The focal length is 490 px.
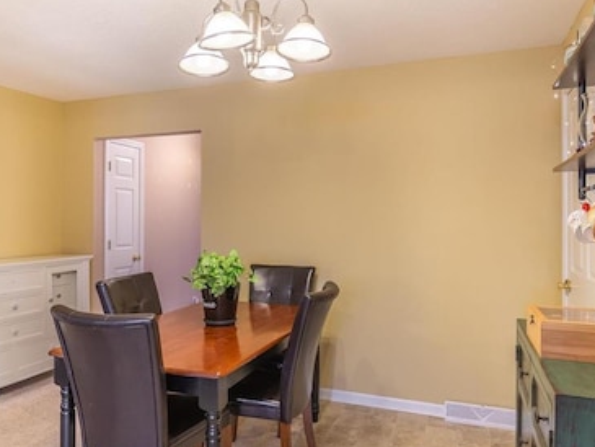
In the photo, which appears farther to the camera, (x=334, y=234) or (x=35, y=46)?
(x=334, y=234)

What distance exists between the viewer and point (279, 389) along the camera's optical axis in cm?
239

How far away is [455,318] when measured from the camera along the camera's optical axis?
340 centimetres

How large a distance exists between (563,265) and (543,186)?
502mm

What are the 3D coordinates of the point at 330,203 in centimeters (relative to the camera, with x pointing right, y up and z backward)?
(24, 15, -367)

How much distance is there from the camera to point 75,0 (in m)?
2.40

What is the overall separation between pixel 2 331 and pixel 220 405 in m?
2.44

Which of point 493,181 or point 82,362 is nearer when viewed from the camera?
point 82,362

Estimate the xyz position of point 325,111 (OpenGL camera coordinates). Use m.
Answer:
(0.20, 0.84, -3.68)

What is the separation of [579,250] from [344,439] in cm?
172

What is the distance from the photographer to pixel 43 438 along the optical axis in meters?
2.90

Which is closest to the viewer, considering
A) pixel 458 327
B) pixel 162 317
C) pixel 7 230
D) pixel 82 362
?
pixel 82 362

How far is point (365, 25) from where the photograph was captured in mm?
2814

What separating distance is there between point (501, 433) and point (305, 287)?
5.01 feet

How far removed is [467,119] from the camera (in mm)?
3358

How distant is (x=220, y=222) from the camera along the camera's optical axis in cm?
401

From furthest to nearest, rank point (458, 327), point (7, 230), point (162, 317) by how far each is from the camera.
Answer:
point (7, 230) → point (458, 327) → point (162, 317)

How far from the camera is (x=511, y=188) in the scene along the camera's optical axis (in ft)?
10.8

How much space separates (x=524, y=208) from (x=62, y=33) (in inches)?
121

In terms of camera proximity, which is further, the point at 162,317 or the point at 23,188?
the point at 23,188

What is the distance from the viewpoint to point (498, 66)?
3.29m

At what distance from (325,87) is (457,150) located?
107 cm

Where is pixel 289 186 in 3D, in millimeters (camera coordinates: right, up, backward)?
(-71, 286, -3792)
